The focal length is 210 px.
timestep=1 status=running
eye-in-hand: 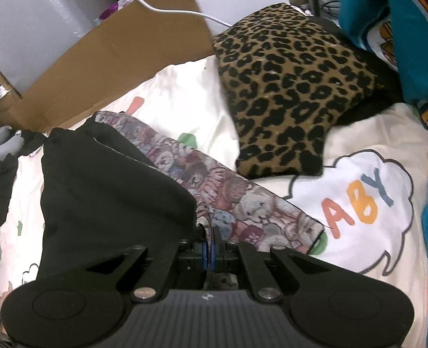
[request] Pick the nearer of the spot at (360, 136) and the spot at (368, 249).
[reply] the spot at (368, 249)
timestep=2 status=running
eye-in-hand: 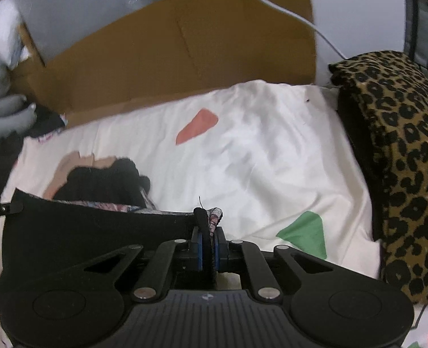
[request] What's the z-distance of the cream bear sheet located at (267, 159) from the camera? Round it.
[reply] 9 inches
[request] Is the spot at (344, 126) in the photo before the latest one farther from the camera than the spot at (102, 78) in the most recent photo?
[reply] no
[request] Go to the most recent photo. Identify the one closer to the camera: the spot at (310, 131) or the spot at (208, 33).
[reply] the spot at (310, 131)
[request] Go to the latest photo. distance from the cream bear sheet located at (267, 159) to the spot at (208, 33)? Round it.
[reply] 11 inches
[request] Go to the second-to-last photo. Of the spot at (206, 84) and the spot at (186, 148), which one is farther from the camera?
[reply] the spot at (206, 84)
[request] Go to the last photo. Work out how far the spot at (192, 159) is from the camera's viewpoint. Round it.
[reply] 11 inches
